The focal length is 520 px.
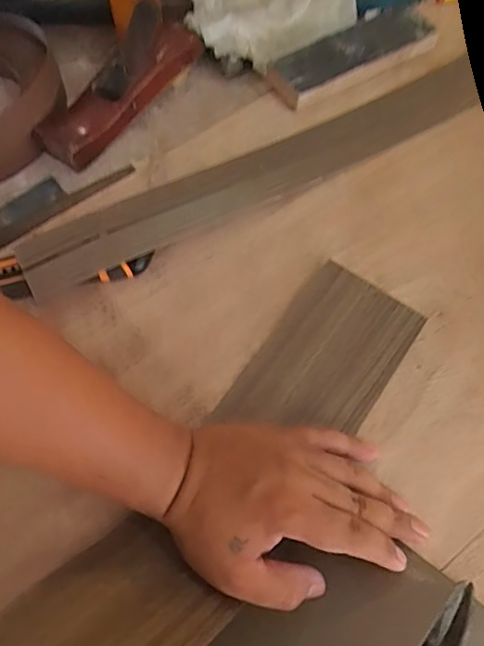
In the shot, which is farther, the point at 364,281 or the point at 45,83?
the point at 45,83

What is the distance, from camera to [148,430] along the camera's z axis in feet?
1.017

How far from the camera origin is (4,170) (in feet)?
1.588

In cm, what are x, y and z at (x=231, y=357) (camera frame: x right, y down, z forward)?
(-0.8, 2.7, 40.2)

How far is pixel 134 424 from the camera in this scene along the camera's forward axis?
0.304m

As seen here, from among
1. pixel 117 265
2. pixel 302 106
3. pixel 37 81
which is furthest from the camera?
pixel 302 106

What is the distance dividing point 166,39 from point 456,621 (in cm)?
54.1

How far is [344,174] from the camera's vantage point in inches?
18.69

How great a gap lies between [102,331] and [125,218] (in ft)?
0.325

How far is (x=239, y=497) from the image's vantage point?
0.942ft

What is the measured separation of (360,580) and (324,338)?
16.3cm

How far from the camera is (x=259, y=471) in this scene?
29.1 cm

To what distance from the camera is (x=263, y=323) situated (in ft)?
1.358

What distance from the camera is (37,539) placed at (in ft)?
1.140

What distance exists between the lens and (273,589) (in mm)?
288

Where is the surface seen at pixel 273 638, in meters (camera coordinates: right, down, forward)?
(0.018, 0.184, 0.306)

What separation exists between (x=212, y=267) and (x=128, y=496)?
20.1cm

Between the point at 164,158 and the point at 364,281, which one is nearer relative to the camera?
the point at 364,281

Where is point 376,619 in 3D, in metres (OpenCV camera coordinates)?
(0.077, 0.170, 0.302)

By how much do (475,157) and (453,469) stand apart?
283 millimetres

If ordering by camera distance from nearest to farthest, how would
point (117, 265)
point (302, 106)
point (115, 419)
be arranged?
point (115, 419)
point (117, 265)
point (302, 106)

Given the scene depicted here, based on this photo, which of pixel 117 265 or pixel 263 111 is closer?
pixel 117 265

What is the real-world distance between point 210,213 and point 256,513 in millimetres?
259
